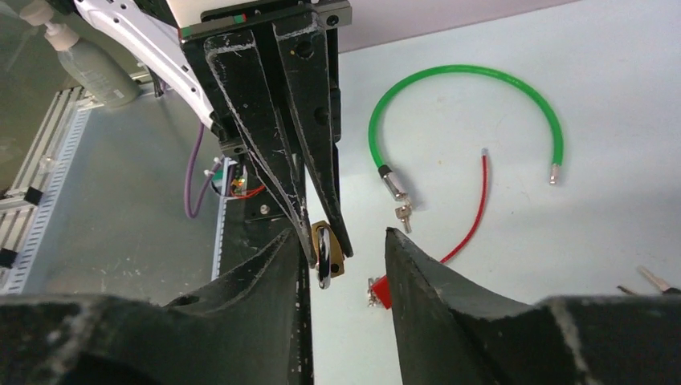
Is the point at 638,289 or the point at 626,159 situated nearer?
the point at 638,289

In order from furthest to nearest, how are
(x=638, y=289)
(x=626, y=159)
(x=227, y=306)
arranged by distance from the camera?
1. (x=626, y=159)
2. (x=638, y=289)
3. (x=227, y=306)

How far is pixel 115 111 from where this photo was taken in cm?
73.5

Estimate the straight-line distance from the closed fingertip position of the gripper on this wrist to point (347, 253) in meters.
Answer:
0.048

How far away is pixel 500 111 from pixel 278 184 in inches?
18.82

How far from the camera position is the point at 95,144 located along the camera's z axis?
2.281 ft

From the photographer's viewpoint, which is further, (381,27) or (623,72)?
(381,27)

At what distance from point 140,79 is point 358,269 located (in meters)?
0.653

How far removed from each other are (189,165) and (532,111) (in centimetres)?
52.6

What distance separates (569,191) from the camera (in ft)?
1.507

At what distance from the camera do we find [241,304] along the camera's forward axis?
0.070 metres

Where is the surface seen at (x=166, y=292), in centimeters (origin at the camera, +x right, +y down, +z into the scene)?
(-25.7, 14.3, 50.0)

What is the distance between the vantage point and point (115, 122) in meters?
0.717

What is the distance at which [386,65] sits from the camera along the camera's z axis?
64.3 centimetres

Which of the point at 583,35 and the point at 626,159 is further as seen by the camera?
the point at 583,35

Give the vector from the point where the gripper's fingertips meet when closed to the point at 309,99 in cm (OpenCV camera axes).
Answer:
(-1.5, -6.2, 1.3)

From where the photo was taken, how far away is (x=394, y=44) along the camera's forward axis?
2.189ft

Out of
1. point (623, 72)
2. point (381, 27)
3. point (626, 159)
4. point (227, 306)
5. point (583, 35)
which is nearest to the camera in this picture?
point (227, 306)

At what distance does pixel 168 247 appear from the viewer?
539 mm

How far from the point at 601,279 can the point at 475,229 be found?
0.489 ft

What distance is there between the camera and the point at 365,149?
0.558 meters

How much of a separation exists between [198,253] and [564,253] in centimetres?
50.3

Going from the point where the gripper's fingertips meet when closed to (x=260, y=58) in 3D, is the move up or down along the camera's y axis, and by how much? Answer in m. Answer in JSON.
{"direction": "up", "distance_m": 0.075}

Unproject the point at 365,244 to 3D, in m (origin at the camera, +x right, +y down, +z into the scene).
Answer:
(0.031, 0.070, 0.480)

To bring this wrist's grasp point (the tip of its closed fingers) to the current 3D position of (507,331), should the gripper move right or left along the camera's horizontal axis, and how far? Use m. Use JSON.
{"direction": "right", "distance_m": 0.021}

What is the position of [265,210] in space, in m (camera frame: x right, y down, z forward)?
(-0.118, 0.025, 0.526)

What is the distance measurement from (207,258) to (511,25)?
0.666 m
